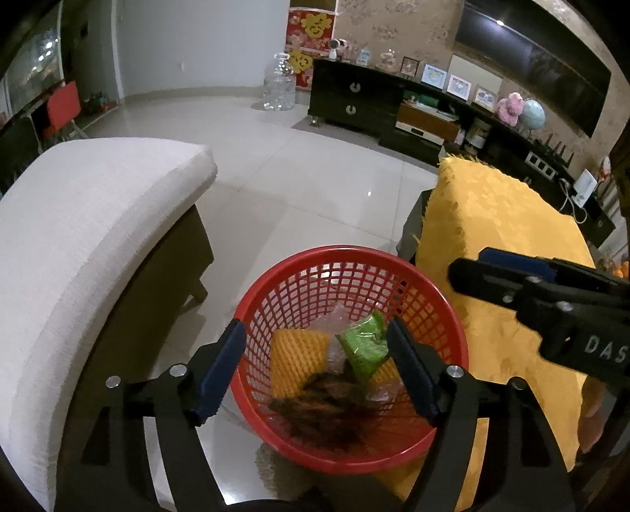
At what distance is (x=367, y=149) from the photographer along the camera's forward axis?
1.22 metres

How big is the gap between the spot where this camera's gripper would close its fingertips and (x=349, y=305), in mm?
175

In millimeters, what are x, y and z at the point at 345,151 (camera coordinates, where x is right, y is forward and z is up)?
(156, 1171, 571)

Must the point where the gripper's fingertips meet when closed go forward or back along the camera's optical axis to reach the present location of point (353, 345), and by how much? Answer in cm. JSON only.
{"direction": "forward", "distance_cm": 9.4}

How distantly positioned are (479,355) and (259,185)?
3.059ft

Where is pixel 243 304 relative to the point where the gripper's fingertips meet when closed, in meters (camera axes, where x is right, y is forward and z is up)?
(-0.062, 0.072, -0.002)

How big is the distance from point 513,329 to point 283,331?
0.924 feet

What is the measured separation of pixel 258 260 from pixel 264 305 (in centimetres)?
49.4

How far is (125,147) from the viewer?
31.2cm

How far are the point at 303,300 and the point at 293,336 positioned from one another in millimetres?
50

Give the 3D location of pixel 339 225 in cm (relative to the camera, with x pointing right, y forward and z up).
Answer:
(8.3, 84.0, 12.4)

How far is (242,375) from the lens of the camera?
169 mm

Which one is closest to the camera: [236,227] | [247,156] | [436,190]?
[436,190]

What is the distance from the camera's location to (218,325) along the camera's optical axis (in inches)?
23.04

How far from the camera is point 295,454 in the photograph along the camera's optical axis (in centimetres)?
12.9

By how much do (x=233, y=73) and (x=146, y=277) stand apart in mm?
2131

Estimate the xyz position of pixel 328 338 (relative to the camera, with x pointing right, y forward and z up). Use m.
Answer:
(0.014, 0.252, -0.082)

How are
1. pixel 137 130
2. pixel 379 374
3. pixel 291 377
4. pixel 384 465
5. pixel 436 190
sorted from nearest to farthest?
pixel 384 465 < pixel 291 377 < pixel 379 374 < pixel 436 190 < pixel 137 130

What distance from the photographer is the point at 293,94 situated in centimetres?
146.2

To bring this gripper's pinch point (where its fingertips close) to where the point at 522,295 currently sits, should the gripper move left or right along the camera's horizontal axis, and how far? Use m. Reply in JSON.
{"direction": "right", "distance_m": 0.093}

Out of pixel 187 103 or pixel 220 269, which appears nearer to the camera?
pixel 220 269

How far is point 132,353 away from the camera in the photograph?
1.033ft

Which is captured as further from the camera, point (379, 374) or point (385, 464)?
point (379, 374)

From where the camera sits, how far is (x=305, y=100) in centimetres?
157.6

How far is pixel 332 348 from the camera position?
9.66 inches

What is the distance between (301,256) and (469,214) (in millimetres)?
293

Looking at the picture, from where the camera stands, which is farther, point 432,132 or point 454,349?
point 432,132
